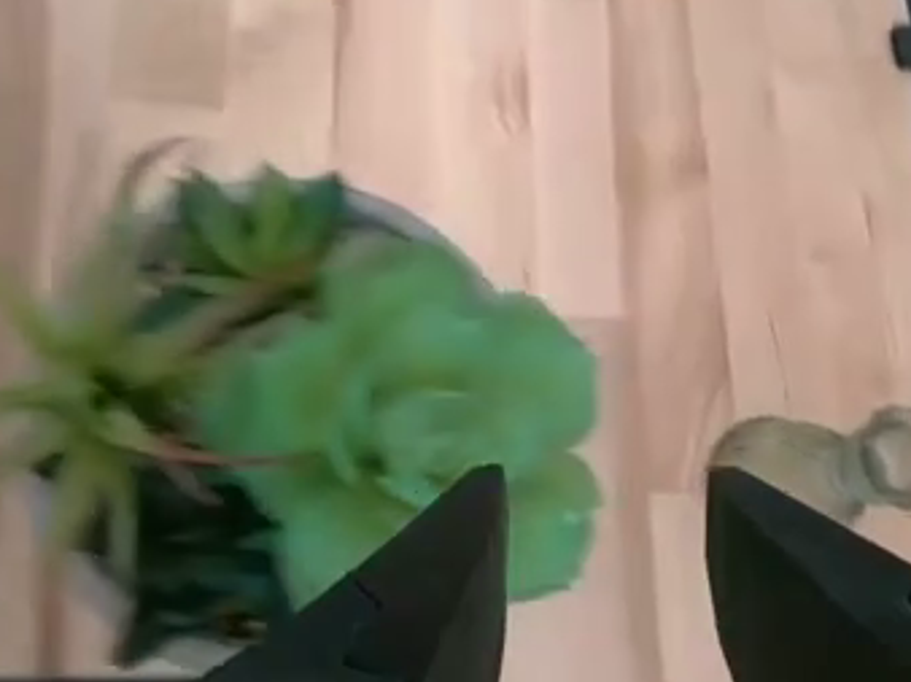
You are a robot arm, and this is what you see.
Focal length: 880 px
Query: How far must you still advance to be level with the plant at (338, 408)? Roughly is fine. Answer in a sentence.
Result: To be level with the plant at (338, 408), the gripper must still advance 8 centimetres.
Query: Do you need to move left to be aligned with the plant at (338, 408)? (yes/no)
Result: yes
